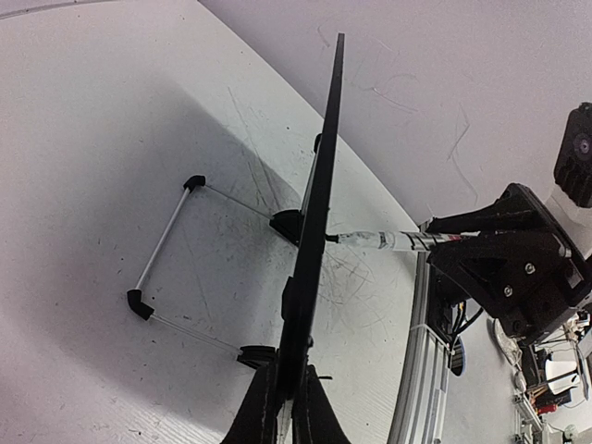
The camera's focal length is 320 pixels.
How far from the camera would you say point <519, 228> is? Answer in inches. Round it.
6
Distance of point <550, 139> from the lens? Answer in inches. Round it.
18
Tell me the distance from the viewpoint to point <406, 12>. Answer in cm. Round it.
46
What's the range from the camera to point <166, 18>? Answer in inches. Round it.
17
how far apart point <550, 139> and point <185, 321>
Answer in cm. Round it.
69
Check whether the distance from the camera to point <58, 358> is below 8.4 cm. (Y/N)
N
